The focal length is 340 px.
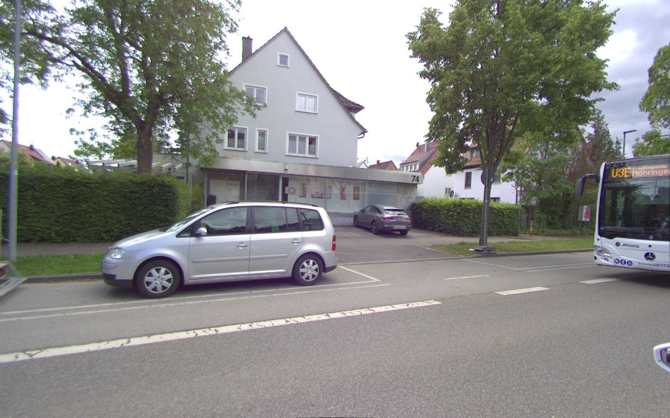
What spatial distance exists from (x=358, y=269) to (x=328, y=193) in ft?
42.2

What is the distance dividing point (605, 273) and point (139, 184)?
46.5 ft

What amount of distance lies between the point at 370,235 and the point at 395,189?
705cm

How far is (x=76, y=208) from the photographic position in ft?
35.3

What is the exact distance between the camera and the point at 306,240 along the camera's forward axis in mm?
6895

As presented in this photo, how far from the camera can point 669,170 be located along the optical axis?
27.0 feet

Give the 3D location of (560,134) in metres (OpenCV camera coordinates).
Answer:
(8.77, -2.90, 13.54)

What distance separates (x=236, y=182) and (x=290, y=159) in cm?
368

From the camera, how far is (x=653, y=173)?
8501 mm

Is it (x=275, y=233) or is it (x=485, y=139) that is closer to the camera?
(x=275, y=233)

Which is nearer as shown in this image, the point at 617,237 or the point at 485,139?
the point at 617,237

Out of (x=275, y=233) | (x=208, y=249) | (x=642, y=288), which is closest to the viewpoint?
(x=208, y=249)

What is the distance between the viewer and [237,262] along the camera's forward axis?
621 centimetres

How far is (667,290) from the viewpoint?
7191mm

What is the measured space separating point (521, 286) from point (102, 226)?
12.2 metres

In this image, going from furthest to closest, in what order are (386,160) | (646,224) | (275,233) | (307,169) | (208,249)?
(386,160)
(307,169)
(646,224)
(275,233)
(208,249)

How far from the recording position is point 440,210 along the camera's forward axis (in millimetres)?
19473

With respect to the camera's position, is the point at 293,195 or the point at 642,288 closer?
the point at 642,288

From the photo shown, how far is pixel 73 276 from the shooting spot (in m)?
6.75

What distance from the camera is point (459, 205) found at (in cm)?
1828

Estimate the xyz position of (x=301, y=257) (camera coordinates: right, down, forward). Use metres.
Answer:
(-0.71, 0.88, 6.81)

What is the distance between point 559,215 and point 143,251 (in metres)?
25.7

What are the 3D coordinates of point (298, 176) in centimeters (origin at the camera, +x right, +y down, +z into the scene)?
(-231, -203, 2040)
